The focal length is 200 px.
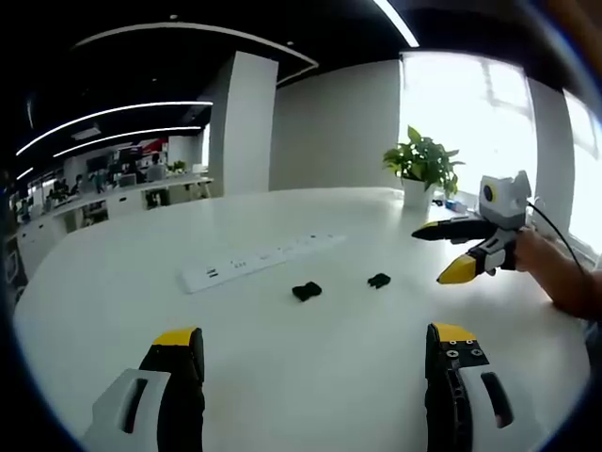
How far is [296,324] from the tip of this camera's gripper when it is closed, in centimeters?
6.1

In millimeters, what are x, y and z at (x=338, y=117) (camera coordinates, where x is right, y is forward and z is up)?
(382, 2357, 1635)

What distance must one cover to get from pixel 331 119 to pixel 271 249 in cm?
270.8

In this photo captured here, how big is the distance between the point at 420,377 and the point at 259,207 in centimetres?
59.0

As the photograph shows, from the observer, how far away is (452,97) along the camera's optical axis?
1405 mm

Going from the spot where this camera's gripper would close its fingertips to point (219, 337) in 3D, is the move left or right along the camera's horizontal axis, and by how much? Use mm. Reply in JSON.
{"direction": "left", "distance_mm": 78}

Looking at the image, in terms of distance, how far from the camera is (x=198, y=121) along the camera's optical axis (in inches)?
178.20

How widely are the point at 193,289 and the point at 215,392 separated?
0.138 meters

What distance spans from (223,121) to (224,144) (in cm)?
30.5

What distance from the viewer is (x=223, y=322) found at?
0.545 ft

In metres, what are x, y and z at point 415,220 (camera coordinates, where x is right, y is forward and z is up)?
(0.349, 0.597, 0.054)

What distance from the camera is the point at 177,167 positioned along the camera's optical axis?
11.784 feet

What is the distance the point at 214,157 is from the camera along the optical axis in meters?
2.264

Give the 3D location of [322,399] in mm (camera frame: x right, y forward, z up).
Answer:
(8, 103, -112)

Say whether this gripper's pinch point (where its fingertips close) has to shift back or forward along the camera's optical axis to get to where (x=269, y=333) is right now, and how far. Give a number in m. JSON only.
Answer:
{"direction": "forward", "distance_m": 0.037}

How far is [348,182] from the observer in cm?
254.7

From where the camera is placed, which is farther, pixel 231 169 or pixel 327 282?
pixel 231 169

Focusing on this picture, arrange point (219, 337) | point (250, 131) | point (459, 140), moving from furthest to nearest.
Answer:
point (250, 131), point (459, 140), point (219, 337)

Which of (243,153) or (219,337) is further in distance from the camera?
(243,153)

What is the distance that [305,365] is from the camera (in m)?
0.132

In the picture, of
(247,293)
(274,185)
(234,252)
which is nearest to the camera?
(247,293)

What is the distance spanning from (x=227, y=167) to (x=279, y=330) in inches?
95.52

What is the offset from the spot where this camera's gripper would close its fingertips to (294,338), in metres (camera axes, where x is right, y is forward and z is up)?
(-0.011, 0.035, -0.038)

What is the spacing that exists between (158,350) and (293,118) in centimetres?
342.6

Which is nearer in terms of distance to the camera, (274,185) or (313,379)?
(313,379)

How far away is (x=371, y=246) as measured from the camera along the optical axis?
36.6cm

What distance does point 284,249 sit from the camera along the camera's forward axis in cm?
33.2
